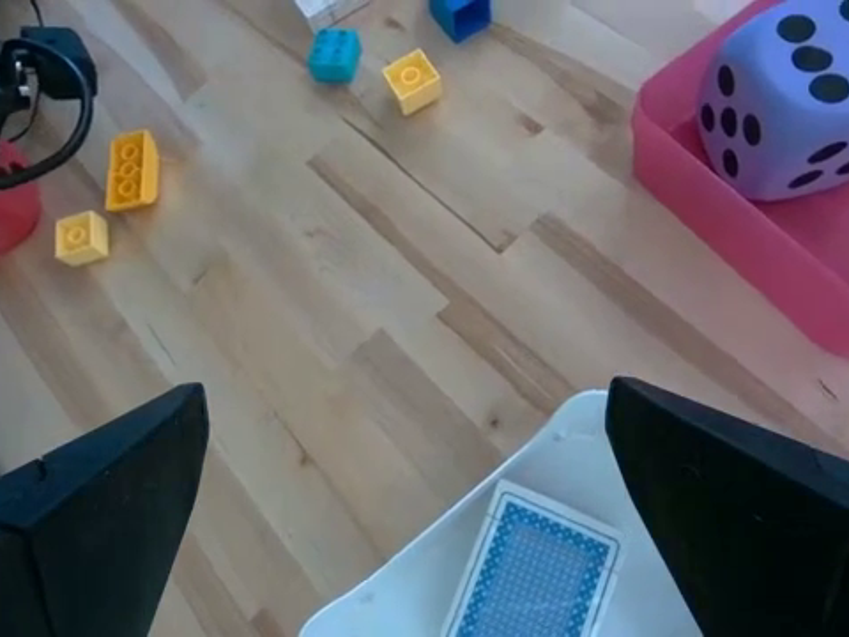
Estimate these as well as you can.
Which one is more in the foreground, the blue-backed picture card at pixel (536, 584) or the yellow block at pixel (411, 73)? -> blue-backed picture card
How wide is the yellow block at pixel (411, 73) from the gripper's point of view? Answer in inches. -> 1.3
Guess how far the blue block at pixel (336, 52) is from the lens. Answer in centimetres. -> 42.8
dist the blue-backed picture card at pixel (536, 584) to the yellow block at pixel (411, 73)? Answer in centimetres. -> 33.0
